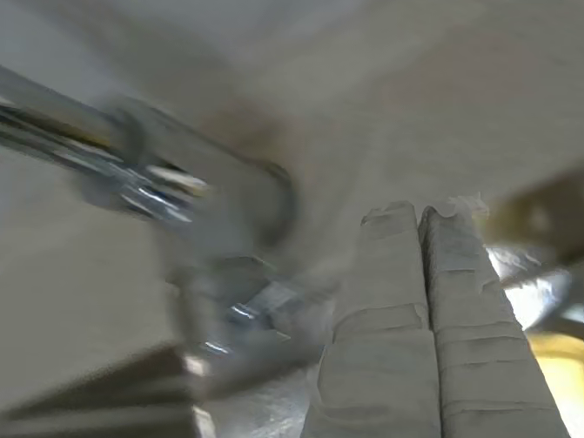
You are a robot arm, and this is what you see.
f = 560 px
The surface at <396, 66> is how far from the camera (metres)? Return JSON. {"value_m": 0.31}
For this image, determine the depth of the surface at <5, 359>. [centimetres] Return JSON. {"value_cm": 41}
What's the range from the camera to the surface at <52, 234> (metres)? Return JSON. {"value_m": 0.40}
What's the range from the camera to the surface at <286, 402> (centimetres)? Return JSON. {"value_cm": 52}
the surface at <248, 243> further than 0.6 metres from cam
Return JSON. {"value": false}
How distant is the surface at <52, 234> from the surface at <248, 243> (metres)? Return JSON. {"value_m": 0.20}
